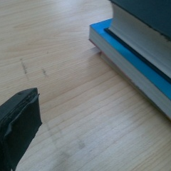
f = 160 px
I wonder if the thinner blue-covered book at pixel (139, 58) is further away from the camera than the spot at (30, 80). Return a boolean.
false
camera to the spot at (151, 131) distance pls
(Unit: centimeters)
15.0cm
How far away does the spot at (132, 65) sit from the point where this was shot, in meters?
0.156m
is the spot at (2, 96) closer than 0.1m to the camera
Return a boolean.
false
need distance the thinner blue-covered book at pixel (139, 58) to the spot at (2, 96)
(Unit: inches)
6.1in
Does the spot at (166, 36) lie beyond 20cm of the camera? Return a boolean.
false
